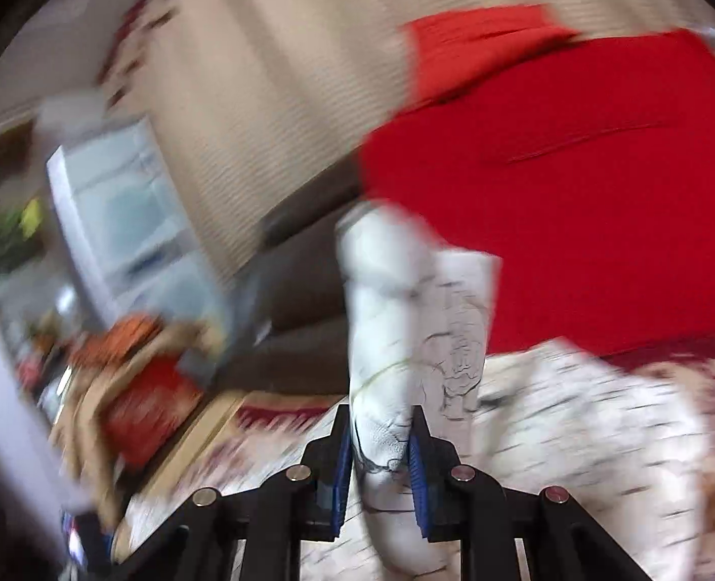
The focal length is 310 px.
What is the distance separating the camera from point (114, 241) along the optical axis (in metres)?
0.82

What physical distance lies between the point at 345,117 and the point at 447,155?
378 millimetres

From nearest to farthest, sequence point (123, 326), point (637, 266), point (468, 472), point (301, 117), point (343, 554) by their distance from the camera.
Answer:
1. point (468, 472)
2. point (343, 554)
3. point (637, 266)
4. point (123, 326)
5. point (301, 117)

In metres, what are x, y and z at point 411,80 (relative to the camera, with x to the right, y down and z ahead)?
(0.116, -0.503, 0.615)

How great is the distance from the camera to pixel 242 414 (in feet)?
2.15

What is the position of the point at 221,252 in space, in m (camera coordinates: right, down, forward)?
(-0.510, -0.154, 1.105)

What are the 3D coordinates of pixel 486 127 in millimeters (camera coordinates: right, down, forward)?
(197, -267, 424)

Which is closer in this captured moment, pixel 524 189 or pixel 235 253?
pixel 524 189

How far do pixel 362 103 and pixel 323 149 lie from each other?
16.1cm

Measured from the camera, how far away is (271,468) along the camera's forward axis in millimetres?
415

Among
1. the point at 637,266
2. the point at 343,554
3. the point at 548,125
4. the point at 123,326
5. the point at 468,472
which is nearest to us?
the point at 468,472

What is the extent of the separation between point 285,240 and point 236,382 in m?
0.38

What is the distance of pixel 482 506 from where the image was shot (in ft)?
0.15

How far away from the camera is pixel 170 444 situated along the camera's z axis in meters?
0.54

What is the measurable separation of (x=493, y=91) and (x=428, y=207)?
0.24 m

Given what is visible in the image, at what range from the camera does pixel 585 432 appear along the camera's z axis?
0.17m

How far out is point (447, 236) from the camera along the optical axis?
17.66 inches

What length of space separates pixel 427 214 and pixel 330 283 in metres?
0.25

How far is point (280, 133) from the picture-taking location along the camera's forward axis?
0.81 meters

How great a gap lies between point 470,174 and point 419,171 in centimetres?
8.9

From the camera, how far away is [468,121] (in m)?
0.44

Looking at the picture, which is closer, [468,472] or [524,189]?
[468,472]
